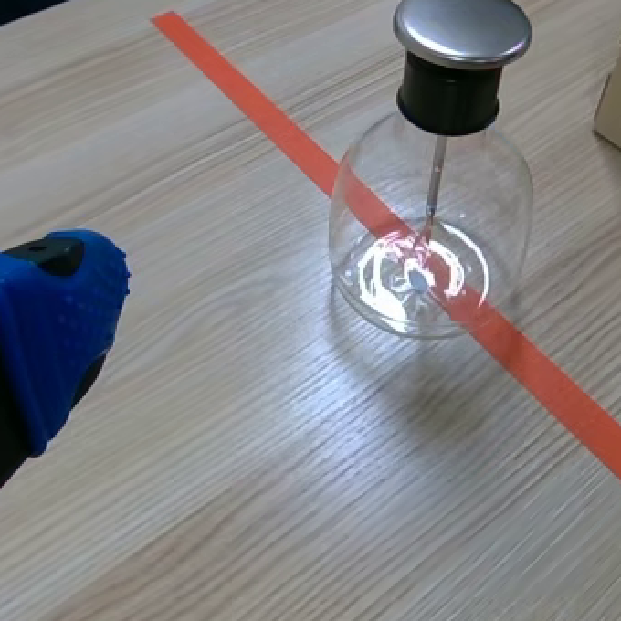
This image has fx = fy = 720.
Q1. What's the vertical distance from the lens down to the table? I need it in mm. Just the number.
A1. 304

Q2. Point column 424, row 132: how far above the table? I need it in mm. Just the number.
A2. 109

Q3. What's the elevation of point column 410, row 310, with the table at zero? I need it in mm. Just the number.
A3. 24

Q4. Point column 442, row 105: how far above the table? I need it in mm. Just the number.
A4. 127

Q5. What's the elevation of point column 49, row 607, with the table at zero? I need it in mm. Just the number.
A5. 0

